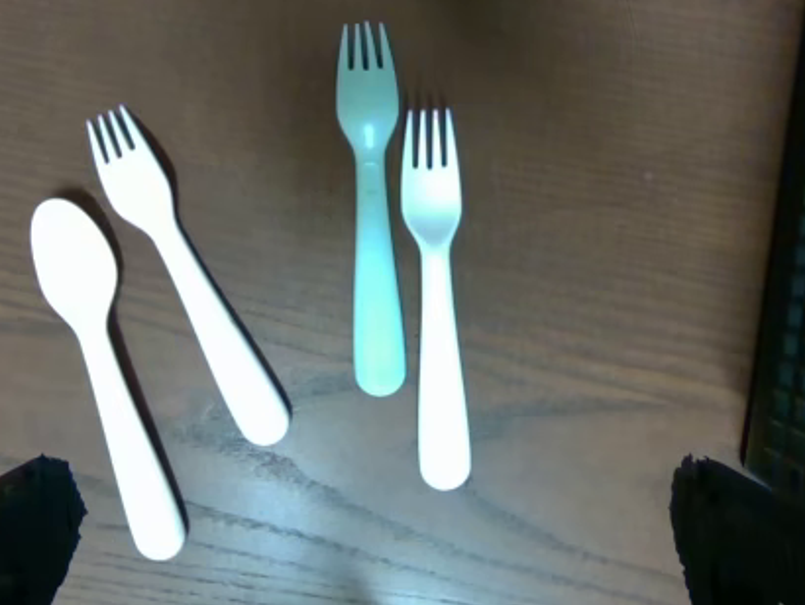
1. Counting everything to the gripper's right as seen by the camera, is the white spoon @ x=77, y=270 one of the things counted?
no
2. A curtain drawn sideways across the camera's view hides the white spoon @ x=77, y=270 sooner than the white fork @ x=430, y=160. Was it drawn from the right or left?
left
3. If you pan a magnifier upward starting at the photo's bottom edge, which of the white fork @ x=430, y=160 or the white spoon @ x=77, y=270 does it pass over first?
the white spoon
